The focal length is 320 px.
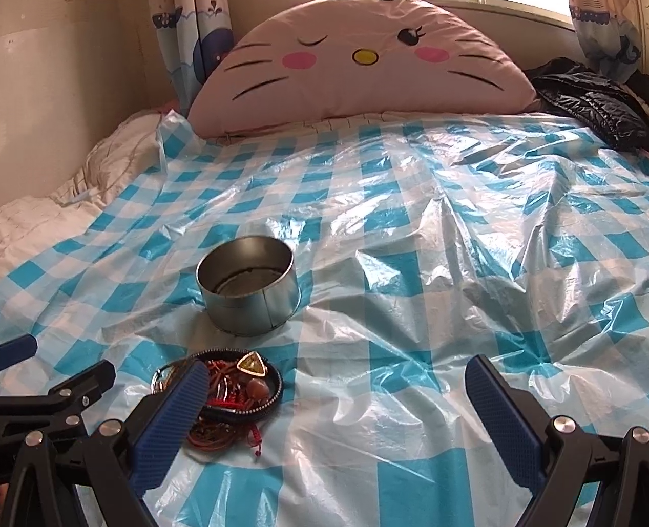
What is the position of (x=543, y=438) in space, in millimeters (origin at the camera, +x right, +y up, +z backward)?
(56, -44, -57)

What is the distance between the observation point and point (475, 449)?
139mm

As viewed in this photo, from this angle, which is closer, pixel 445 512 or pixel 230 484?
pixel 445 512

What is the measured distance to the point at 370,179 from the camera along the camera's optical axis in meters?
0.517

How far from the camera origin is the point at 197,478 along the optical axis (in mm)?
151

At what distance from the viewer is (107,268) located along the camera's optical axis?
1.213 feet

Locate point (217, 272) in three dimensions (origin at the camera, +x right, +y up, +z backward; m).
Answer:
(-0.113, -0.009, -0.321)

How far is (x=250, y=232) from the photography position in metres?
0.405

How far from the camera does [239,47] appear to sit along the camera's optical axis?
2.642ft

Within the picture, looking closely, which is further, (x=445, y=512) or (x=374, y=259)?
(x=374, y=259)

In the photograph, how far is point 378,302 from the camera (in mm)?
278

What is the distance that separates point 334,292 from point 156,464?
0.243 metres

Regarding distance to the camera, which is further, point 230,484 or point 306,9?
point 306,9

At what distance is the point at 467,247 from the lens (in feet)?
0.961

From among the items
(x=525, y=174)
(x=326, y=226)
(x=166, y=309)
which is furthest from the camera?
(x=525, y=174)

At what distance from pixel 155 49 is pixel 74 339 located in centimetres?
128.2

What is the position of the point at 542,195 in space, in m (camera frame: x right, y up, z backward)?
(0.294, 0.095, -0.346)

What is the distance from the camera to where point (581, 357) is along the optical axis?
185 mm

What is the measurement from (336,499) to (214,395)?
0.114 m

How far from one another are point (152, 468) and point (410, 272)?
27.2cm

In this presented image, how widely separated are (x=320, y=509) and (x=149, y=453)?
0.372 feet

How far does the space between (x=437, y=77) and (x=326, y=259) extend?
0.723m

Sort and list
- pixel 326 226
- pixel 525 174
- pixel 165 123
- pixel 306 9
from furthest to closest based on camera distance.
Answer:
pixel 306 9 → pixel 165 123 → pixel 525 174 → pixel 326 226
